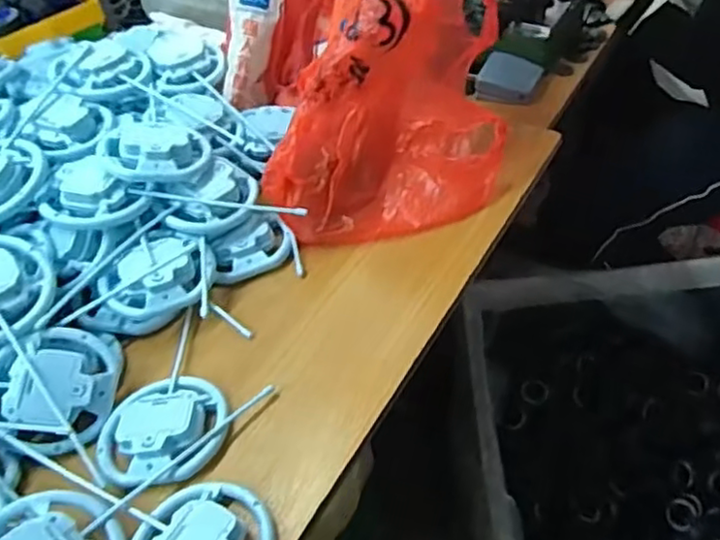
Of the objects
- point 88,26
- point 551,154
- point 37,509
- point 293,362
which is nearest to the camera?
point 37,509

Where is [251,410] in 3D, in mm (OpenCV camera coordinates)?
(-90, 122, 611)

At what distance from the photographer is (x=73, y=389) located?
24.14 inches

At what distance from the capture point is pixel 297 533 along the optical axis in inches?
21.03

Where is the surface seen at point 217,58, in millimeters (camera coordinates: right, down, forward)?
(-171, -265, 866)

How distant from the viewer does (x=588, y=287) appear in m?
1.063

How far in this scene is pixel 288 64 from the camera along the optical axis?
87.1 centimetres

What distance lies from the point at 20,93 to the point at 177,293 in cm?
33.5

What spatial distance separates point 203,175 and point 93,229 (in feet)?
0.373

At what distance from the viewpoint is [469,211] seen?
0.726 meters

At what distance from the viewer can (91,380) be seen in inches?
24.52

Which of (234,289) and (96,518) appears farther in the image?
(234,289)

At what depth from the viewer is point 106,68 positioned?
811 mm

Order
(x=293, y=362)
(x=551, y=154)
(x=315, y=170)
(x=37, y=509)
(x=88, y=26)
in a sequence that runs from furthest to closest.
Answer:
(x=88, y=26) → (x=551, y=154) → (x=315, y=170) → (x=293, y=362) → (x=37, y=509)

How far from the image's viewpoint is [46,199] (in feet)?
2.301

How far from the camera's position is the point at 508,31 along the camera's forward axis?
94.1 cm

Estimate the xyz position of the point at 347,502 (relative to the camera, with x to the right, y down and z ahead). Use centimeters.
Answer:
(-1.0, 29.9, 88.2)

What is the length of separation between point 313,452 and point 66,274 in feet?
0.995

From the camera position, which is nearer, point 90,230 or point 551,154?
point 90,230

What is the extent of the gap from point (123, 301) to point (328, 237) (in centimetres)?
20.5

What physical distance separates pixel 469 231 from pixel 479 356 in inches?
13.91

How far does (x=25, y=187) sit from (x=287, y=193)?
0.779 feet

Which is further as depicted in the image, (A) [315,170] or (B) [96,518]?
(A) [315,170]
